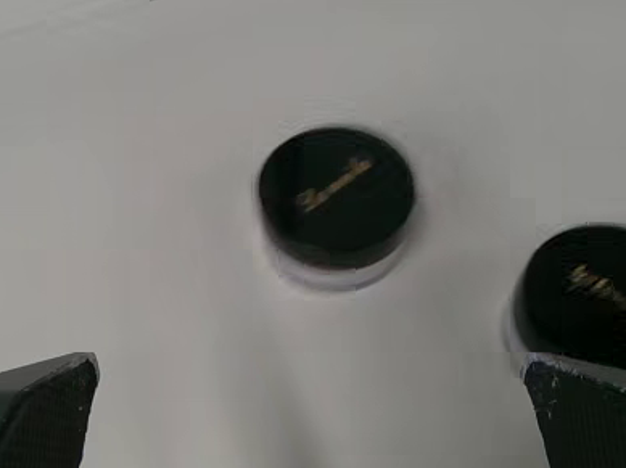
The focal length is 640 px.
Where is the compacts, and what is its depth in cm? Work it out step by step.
Position in the image: (333, 200)
Opposite edges: (336, 127), (336, 288)
Apparent span = 288 - 127 = 161 px
Real span: about 5.6 cm
Depth = focal length * real span / apparent span = 640 * 5.6 / 161 = 22.3 cm
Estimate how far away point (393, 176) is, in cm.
20.6
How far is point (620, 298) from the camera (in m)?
0.174
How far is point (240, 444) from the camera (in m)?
0.196
